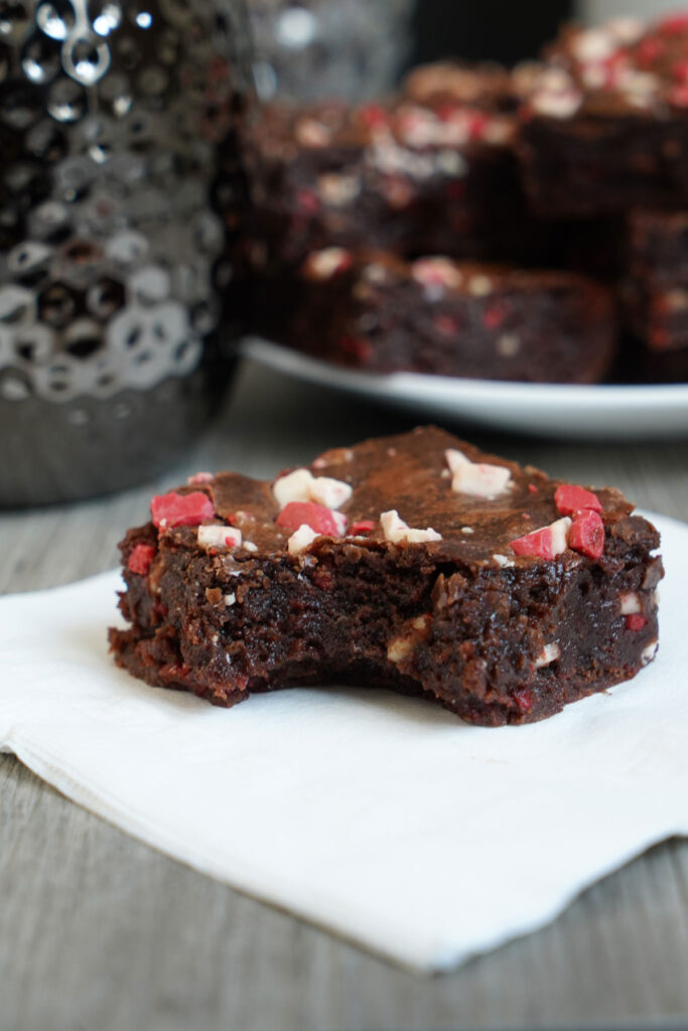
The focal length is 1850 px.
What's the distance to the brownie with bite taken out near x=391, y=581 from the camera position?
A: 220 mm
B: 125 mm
A
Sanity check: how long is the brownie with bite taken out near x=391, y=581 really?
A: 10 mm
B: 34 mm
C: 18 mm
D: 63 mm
D
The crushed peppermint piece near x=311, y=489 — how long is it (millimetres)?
10 mm
